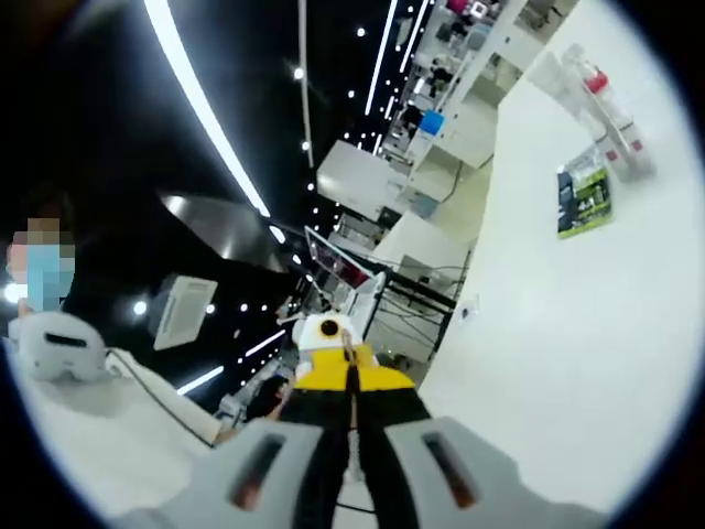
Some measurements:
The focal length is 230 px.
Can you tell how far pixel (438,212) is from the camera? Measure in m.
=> As far as I can tell, pixel (438,212) is 3.68 m from the camera.
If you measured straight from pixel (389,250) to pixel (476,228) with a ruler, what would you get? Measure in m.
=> Straight-line distance, pixel (389,250) to pixel (476,228): 0.96 m.
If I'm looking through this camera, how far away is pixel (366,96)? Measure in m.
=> The distance between the lens and pixel (366,96) is 4.56 m.
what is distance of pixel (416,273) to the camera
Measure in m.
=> Pixel (416,273) lies at roughly 2.12 m from the camera.
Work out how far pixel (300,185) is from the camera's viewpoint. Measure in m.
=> As far as I can tell, pixel (300,185) is 4.55 m from the camera.
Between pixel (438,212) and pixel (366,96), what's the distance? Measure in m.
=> The distance separating pixel (438,212) and pixel (366,96) is roughly 3.49 m.
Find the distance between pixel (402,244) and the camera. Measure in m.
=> As far as I can tell, pixel (402,244) is 1.97 m from the camera.
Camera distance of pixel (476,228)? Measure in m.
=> The distance between the lens and pixel (476,228) is 2.09 m.
